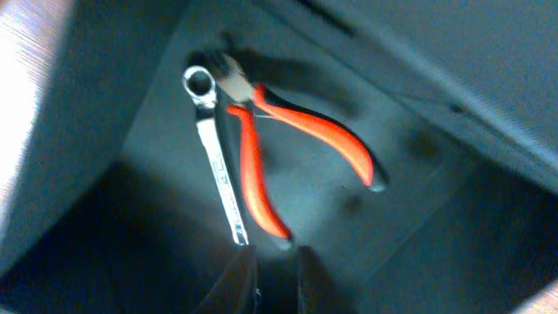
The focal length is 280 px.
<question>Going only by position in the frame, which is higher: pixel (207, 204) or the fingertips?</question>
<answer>pixel (207, 204)</answer>
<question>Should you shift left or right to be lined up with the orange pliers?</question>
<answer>right</answer>
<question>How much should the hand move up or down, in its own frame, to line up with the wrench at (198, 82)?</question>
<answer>up by 42 mm</answer>
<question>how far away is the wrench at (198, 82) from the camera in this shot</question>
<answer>162 mm</answer>
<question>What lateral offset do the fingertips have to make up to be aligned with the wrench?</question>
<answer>left by 45 mm</answer>
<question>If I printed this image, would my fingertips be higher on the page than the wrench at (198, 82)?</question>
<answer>no</answer>
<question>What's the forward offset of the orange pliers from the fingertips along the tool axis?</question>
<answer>72 mm</answer>
